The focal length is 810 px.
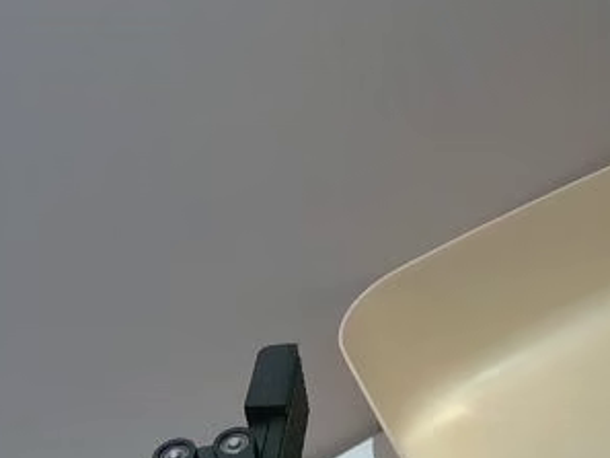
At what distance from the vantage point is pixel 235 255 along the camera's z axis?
0.38 metres

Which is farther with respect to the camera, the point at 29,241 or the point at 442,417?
the point at 442,417

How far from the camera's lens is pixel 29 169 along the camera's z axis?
0.35m

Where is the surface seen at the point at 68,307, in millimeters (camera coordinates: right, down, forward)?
(-99, 33, 368)

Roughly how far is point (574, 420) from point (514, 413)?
1.25 inches

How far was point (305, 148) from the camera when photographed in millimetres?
378

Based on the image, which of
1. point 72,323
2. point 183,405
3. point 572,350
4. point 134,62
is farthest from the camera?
point 572,350

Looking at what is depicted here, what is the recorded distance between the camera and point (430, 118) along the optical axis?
393mm

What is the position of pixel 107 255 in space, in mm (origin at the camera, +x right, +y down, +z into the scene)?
(-83, 11, 366)

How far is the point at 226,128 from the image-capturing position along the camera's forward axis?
1.196 ft

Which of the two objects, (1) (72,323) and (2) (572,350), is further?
(2) (572,350)

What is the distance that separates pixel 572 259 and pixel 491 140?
83 millimetres

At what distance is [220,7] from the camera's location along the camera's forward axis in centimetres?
34.8

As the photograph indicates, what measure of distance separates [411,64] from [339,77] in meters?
0.04

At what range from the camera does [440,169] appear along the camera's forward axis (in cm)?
40.3

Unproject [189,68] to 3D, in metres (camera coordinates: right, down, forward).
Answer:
(-0.048, -0.068, 0.352)

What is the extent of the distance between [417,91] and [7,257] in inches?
7.63

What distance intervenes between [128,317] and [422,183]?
15.1 cm

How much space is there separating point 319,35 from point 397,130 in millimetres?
60

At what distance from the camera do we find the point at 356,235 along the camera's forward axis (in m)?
0.40

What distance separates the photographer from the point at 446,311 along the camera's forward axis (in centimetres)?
42.0

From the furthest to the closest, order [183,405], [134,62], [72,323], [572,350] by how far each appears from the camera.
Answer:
[572,350], [183,405], [72,323], [134,62]

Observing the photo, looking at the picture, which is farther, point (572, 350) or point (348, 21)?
point (572, 350)
